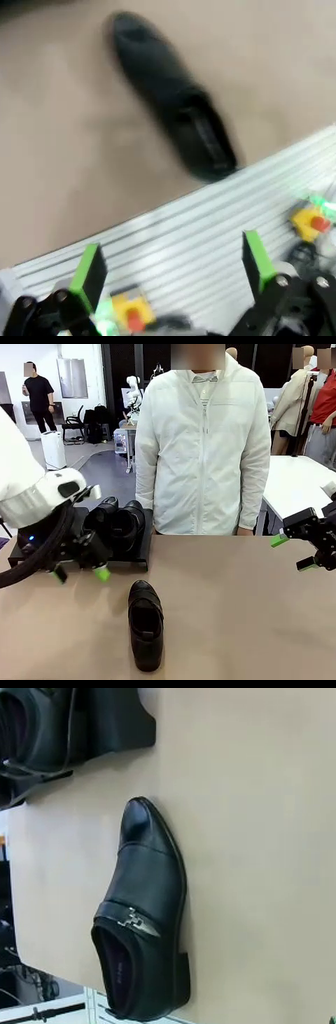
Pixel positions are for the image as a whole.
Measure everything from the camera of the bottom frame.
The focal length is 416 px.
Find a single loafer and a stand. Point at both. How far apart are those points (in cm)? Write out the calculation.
Single loafer: at (140, 917), depth: about 46.1 cm
Stand: at (121, 689), depth: about 46.4 cm
Offset in the image plane: about 28.8 cm
Depth offset = 46.4 - 46.1 = 0.3 cm
Straight-line distance = sqrt(offset in the image plane^2 + depth offset^2) = sqrt(28.8^2 + 0.3^2) = 28.8 cm
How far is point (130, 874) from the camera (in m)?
0.484
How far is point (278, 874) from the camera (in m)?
0.407
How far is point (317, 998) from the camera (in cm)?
39.0
